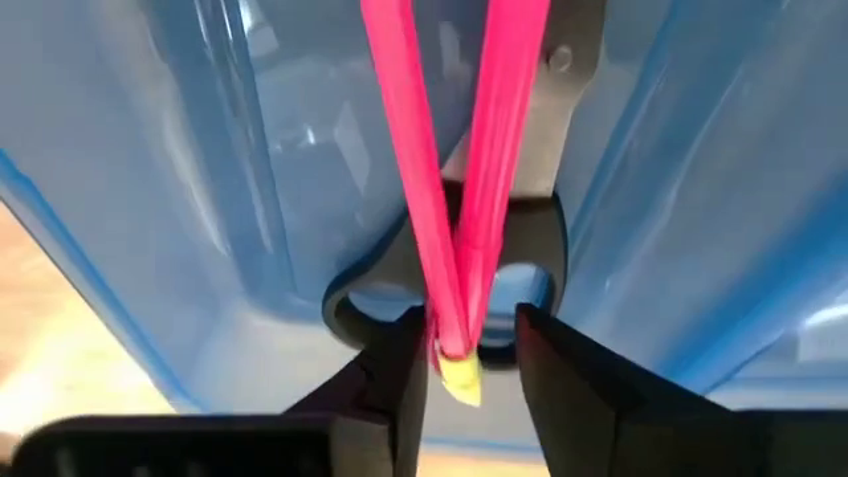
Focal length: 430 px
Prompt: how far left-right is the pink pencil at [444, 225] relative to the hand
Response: 0.6 cm left

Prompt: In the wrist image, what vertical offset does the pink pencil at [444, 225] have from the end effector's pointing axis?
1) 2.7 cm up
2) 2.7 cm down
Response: 1) 2.7 cm up

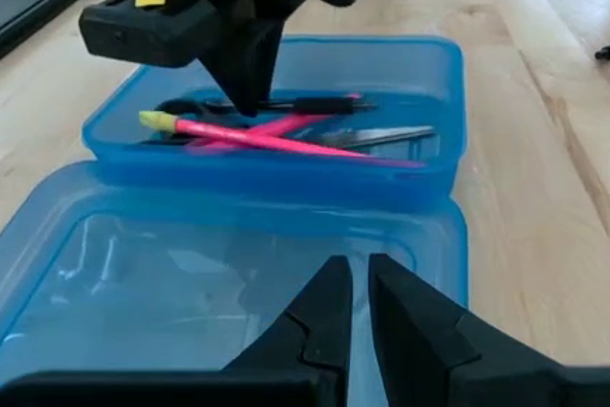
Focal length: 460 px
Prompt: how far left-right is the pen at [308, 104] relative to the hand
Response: 1.3 cm left

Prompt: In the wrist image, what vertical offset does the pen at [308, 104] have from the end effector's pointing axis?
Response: 0.5 cm up

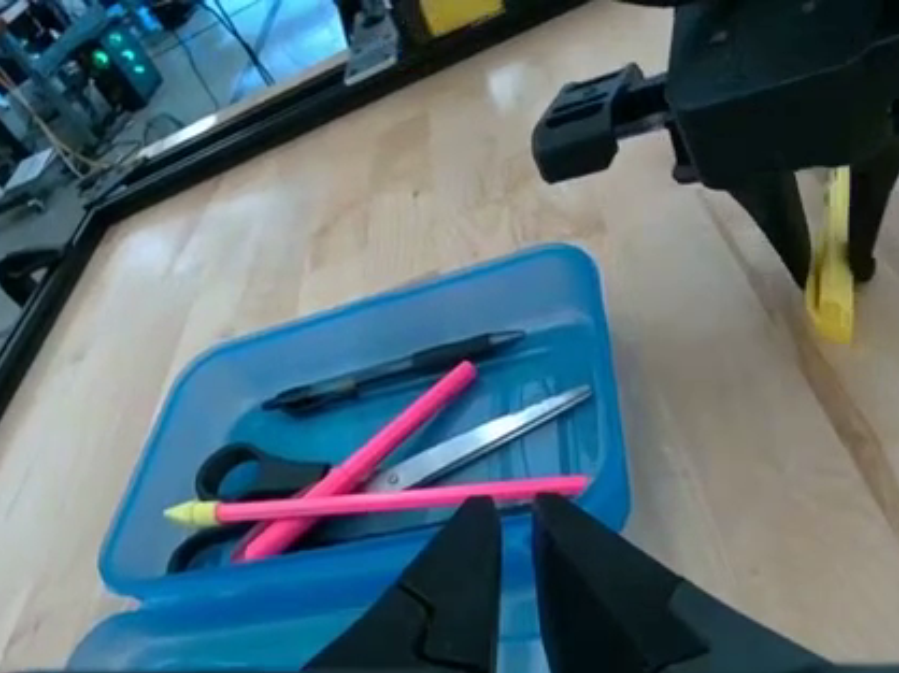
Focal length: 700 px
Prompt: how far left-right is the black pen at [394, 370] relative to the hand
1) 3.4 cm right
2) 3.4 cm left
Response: 2) 3.4 cm left

